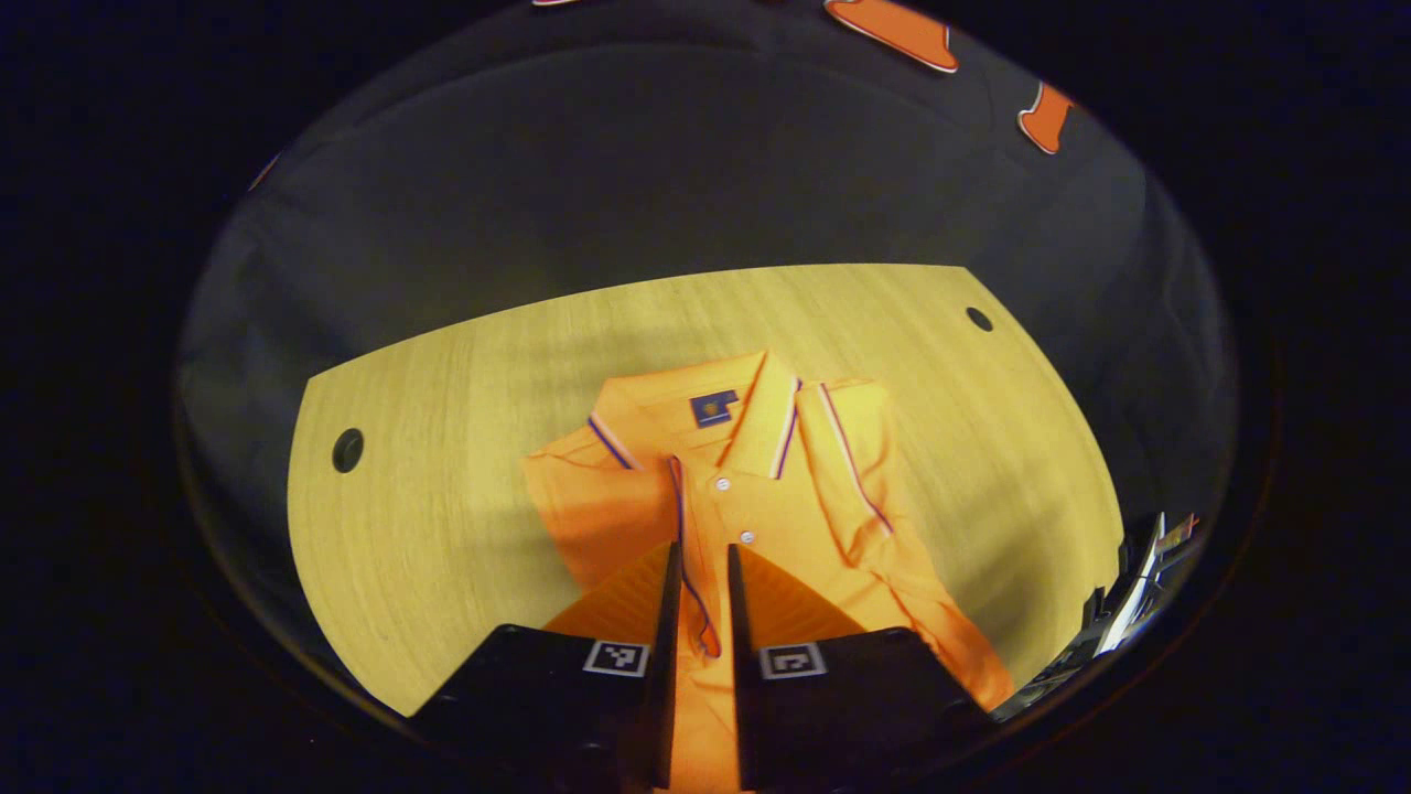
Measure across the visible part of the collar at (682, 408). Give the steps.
True span ≈ 14.8 cm
Opposite edges: (595, 404), (794, 415)
Span in the image = √((794 − 595)² + (415 − 404)²) = 199 px
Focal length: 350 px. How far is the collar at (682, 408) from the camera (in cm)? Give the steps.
Depth = focal length × true span ÷ span in the image = 350 × 14.8 ÷ 199 = 26.0 cm
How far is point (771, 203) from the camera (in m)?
0.307
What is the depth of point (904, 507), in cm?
23.0
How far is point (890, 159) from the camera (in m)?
0.249
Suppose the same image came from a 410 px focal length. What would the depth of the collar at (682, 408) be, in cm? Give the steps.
Depth = focal length × true span ÷ span in the image = 410 × 14.8 ÷ 199 = 30.5 cm
